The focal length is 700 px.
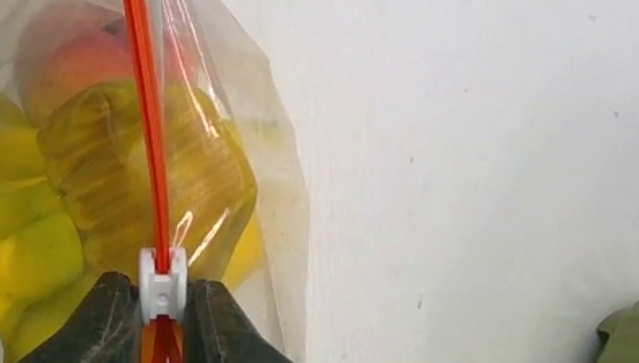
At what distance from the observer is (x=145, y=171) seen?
0.489 feet

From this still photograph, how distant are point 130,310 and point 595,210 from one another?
1.523 ft

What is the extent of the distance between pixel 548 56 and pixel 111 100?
44.5 cm

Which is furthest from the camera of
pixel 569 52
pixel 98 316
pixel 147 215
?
pixel 569 52

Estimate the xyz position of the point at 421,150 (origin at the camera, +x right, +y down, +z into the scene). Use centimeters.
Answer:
(6.3, -2.0, 47.7)

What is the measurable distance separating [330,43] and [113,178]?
333 mm

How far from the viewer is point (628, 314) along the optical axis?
47.3 centimetres

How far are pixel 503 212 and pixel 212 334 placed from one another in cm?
41.1

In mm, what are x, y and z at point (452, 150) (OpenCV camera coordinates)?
(84, -20, 488)

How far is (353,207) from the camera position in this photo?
44.6 centimetres

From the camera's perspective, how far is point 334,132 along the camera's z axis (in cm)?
45.3

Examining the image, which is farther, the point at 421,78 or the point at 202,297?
the point at 421,78

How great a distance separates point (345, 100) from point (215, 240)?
31.9 cm

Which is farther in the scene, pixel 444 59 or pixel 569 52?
pixel 569 52

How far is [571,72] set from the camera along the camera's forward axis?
548 millimetres

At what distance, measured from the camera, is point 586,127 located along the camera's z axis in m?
0.54

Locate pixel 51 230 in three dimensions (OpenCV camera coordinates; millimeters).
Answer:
(-62, 11, 155)

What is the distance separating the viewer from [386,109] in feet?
1.55

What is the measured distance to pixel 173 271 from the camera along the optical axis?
132 mm

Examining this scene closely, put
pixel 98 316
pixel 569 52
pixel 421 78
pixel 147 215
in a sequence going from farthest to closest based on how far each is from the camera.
1. pixel 569 52
2. pixel 421 78
3. pixel 147 215
4. pixel 98 316

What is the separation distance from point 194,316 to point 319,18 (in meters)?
0.38

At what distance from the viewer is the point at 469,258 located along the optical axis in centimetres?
47.2

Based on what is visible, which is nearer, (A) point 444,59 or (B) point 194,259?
(B) point 194,259
